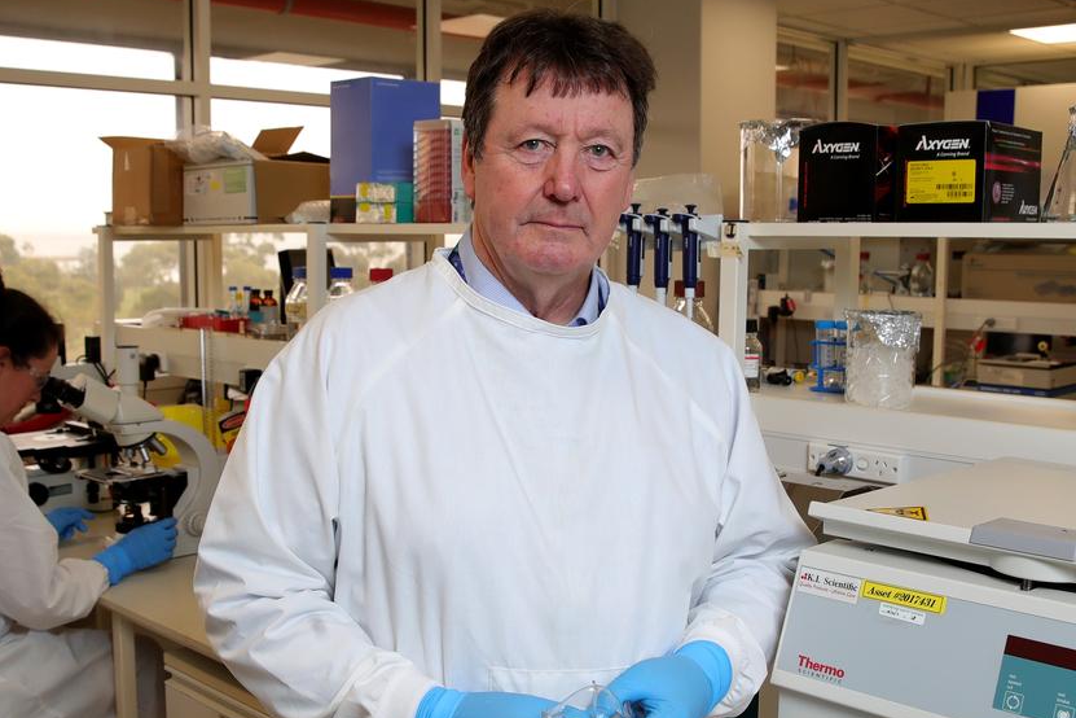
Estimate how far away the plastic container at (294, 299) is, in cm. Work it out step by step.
Opposite edges: (297, 267), (295, 331)
Physical size ≈ 15.6 cm
Apparent size = √((297 - 295)² + (331 - 267)²) = 64 px
Focal length ≈ 1150 px
Depth = focal length × physical size / apparent size = 1150 × 15.6 / 64 = 280.3 cm
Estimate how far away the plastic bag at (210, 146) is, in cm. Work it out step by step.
Opposite edges: (167, 142), (266, 157)
Physical size ≈ 26.4 cm
Apparent size = √((266 - 167)² + (157 - 142)²) = 100 px
Depth = focal length × physical size / apparent size = 1150 × 26.4 / 100 = 303.6 cm
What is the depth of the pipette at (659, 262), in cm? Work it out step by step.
Opposite edges: (655, 210), (667, 302)
Physical size ≈ 15.1 cm
Apparent size = √((667 - 655)² + (302 - 210)²) = 93 px
Depth = focal length × physical size / apparent size = 1150 × 15.1 / 93 = 186.7 cm
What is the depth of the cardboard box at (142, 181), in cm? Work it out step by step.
Opposite edges: (142, 137), (142, 227)
Physical size ≈ 24.6 cm
Apparent size = 227 - 137 = 90 px
Depth = focal length × physical size / apparent size = 1150 × 24.6 / 90 = 314.3 cm
